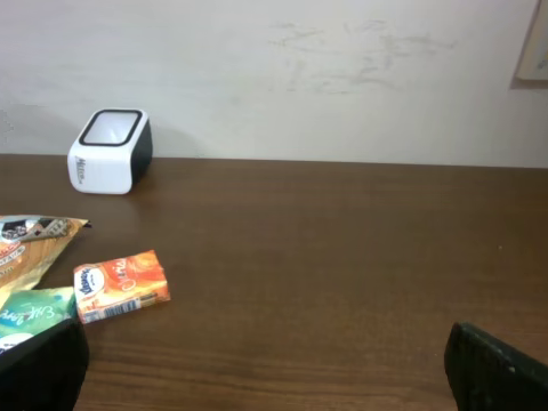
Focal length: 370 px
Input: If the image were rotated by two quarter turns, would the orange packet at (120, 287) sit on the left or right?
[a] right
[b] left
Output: [a] right
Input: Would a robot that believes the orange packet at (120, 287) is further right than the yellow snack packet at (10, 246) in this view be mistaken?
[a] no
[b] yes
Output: [a] no
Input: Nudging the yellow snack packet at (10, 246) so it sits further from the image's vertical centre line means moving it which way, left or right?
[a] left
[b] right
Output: [a] left
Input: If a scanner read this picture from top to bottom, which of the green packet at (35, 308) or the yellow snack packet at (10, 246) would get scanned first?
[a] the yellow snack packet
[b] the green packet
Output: [a] the yellow snack packet
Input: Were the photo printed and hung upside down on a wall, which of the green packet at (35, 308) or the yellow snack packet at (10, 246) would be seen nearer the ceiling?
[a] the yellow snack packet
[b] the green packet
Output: [b] the green packet
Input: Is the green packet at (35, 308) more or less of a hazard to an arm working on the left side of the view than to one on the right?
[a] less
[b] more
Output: [b] more
